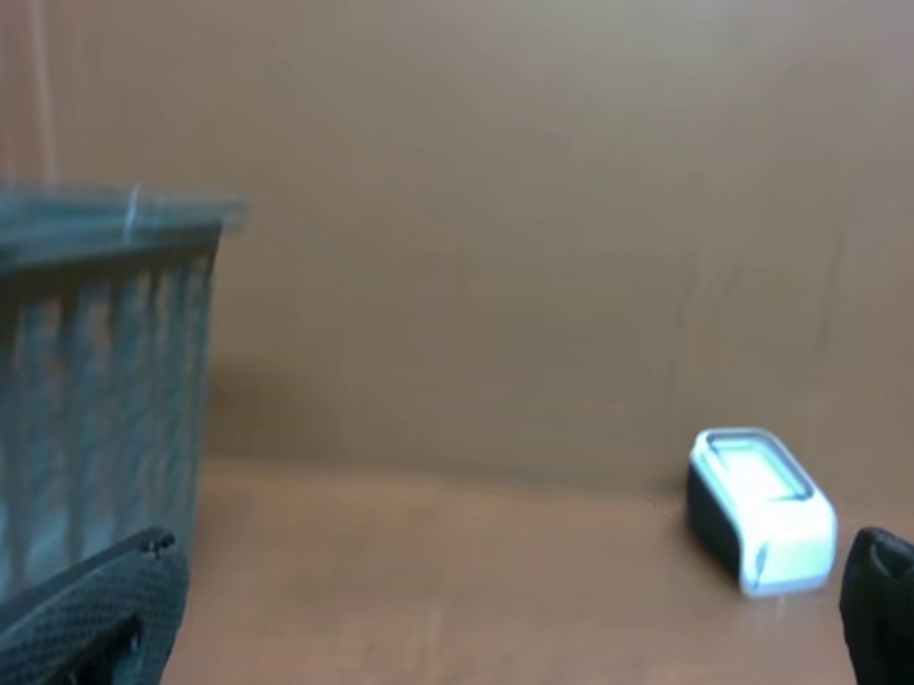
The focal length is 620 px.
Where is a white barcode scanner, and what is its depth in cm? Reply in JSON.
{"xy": [758, 510], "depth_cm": 50.0}
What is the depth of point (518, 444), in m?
0.663
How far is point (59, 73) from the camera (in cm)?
59.4
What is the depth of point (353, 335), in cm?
64.1
